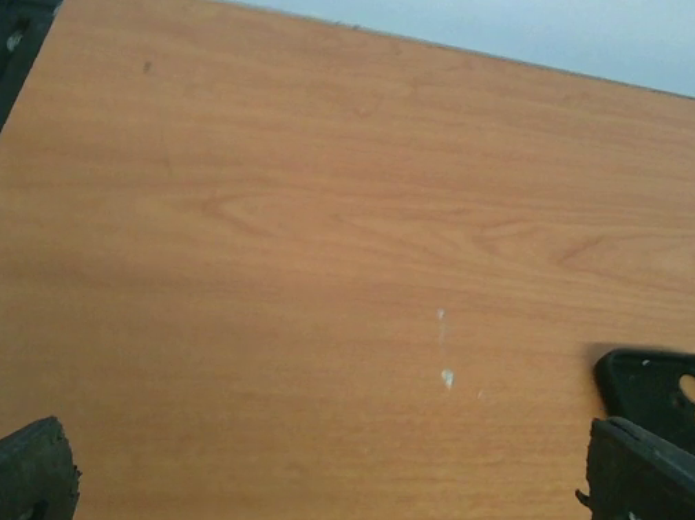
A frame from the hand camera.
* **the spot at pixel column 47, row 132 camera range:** 27 cm
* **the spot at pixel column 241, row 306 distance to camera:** 24 cm
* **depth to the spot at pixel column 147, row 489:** 19 cm
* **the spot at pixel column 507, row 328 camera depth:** 28 cm
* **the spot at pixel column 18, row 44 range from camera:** 33 cm
